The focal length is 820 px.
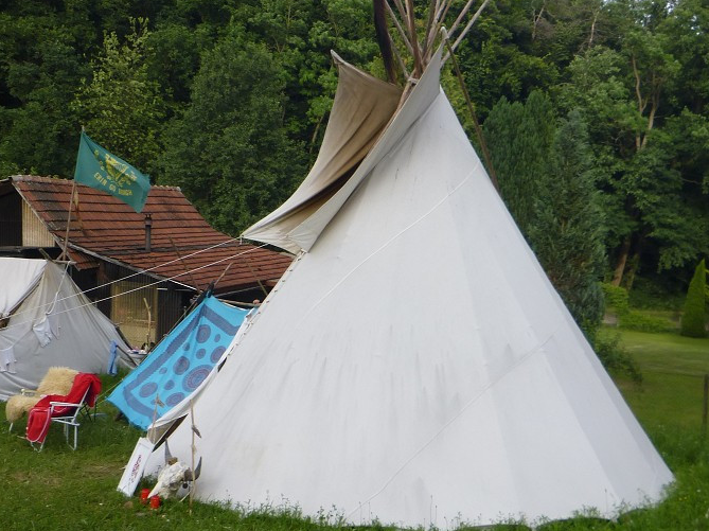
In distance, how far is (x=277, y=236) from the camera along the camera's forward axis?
892 centimetres

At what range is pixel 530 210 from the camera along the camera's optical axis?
877 inches

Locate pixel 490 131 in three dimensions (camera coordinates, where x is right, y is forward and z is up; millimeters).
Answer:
(4729, 28980, 4653)

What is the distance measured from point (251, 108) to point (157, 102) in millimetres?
8320

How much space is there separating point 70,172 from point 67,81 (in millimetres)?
4206

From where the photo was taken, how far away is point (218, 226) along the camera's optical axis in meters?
27.1

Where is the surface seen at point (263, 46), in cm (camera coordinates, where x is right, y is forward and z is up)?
(-361, 3251, 861)

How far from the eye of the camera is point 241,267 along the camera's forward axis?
19.9 meters

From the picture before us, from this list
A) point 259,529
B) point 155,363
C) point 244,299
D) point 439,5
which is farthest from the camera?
point 244,299

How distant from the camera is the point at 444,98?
928cm

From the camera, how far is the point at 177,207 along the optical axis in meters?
21.5

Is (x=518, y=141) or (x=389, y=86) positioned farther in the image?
(x=518, y=141)

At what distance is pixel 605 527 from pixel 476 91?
3641cm

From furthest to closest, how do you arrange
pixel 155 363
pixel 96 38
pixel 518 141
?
pixel 96 38, pixel 518 141, pixel 155 363

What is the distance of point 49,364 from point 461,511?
9750 millimetres

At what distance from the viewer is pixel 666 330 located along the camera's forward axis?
124 feet

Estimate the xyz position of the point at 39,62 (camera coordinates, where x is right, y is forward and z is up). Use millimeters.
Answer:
(-13750, 35716, 8857)

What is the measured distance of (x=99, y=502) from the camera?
7.88 metres

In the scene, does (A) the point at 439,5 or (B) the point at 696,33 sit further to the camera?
(B) the point at 696,33

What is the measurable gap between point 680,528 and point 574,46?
42.7 metres

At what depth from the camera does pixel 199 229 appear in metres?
21.3

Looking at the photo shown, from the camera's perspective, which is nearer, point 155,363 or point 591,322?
point 155,363

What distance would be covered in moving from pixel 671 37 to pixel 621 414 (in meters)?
39.8
